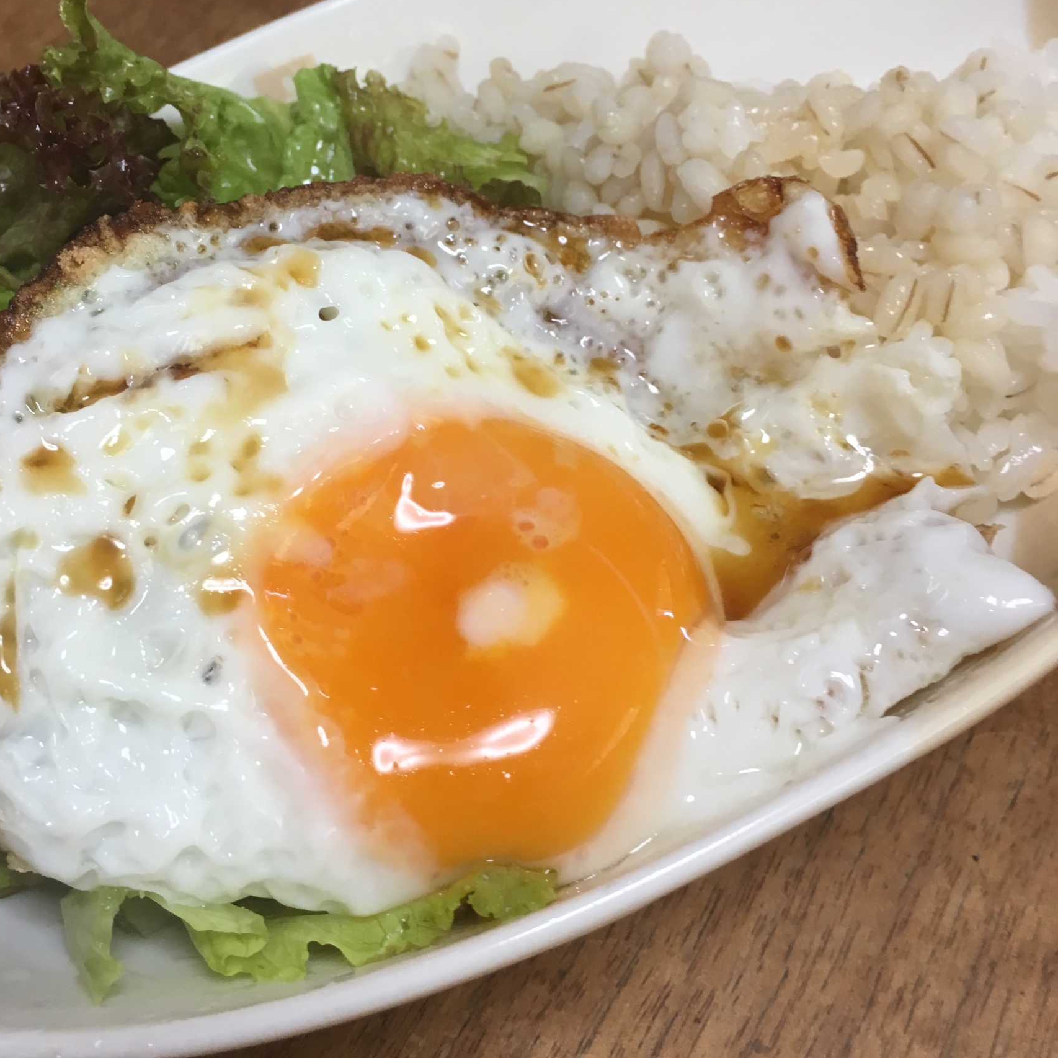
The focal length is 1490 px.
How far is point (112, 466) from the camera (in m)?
0.143
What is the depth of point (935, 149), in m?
0.182
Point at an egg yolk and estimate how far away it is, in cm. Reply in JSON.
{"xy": [481, 631], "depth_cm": 14.5}
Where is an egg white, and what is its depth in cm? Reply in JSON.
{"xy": [167, 455], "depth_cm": 14.4}
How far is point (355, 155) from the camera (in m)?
0.190
